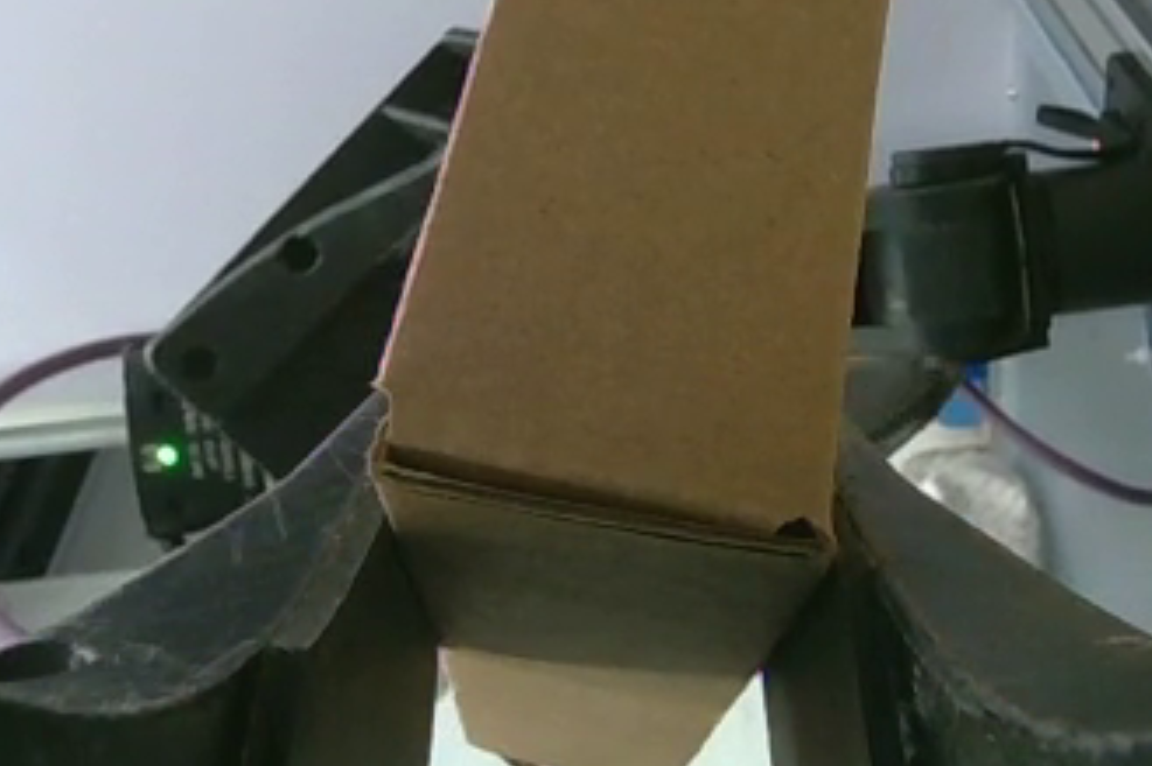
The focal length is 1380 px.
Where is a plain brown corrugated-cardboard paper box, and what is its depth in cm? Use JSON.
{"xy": [614, 362], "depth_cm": 9.9}
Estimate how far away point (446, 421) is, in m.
0.097
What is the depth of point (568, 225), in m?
0.104
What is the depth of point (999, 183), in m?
0.540
